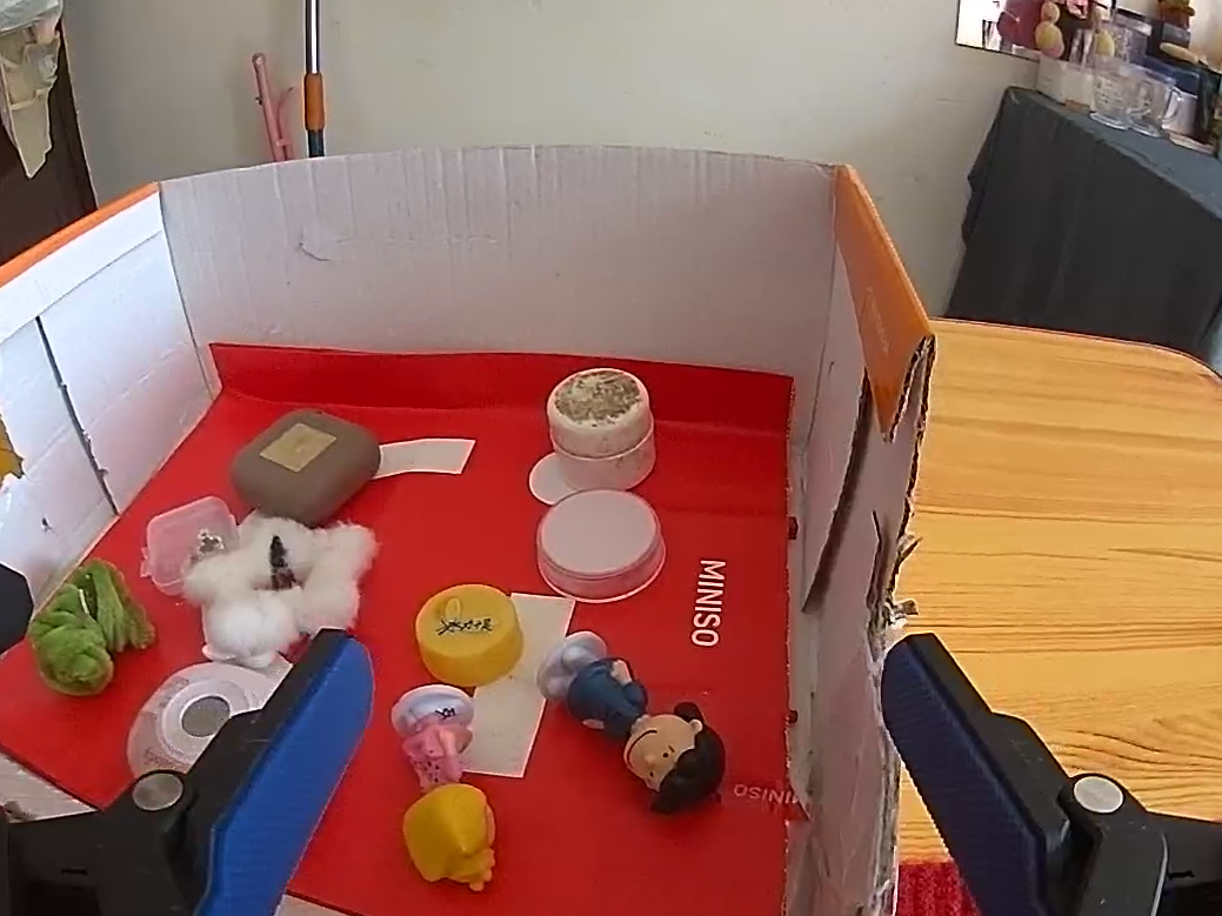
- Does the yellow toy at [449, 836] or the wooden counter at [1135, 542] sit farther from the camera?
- The wooden counter
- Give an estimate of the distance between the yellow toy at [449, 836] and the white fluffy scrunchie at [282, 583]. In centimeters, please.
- ~9.8 centimeters
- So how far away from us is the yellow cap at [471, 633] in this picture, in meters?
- ~0.185 meters
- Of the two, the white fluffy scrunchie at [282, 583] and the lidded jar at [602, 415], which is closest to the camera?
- The white fluffy scrunchie
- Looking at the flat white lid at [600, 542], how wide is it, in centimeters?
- ~3.7 centimeters
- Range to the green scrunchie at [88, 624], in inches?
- ~6.5 inches
